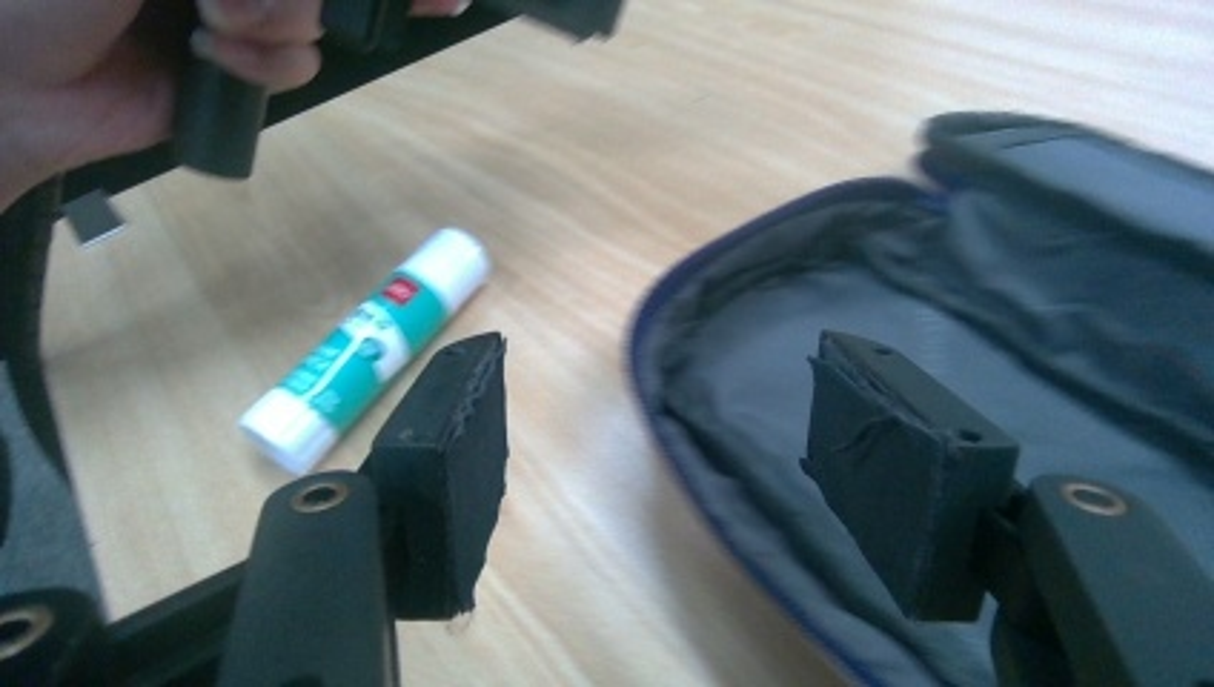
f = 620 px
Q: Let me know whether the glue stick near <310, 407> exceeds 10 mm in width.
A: Yep.
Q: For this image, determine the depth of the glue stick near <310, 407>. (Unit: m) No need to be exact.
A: It's 0.19 m away.
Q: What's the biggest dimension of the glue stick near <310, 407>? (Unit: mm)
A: It's 100 mm long.
